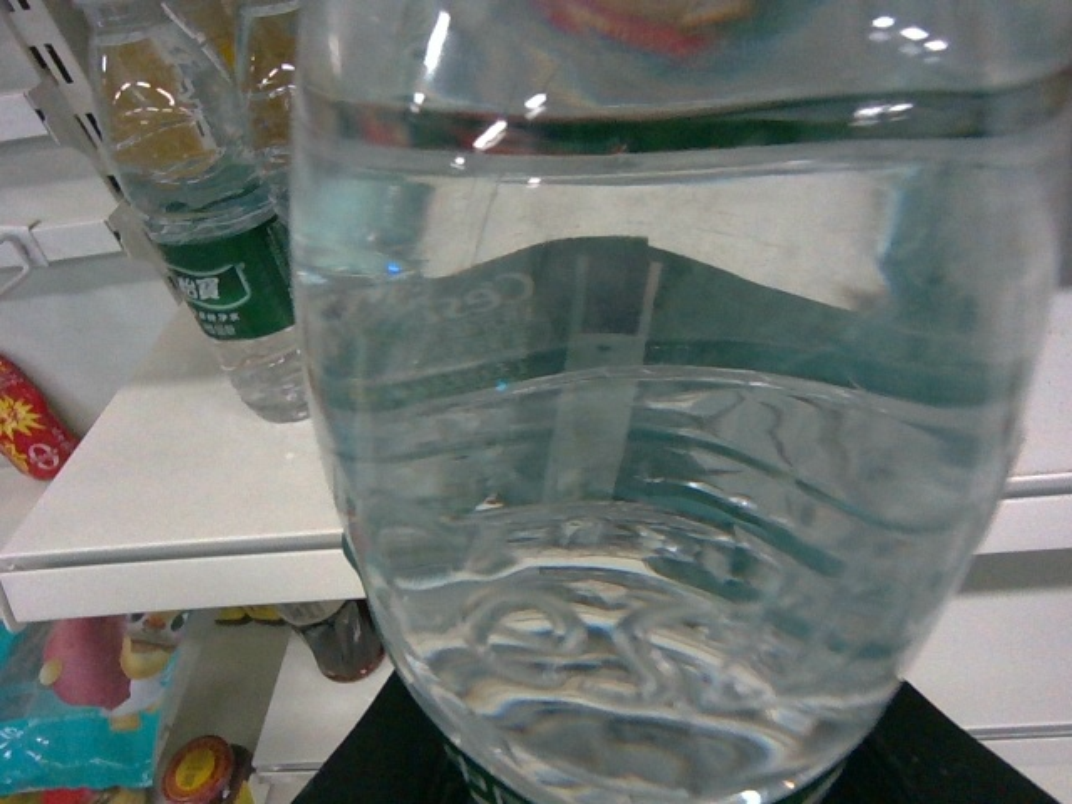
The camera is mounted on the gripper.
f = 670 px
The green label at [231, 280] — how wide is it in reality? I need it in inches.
2.0 inches
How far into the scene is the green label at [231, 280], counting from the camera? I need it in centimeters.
31.8 centimeters
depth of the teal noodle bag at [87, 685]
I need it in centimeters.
50.0 centimeters
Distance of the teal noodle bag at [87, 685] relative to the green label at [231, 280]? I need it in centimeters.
37.9 centimeters
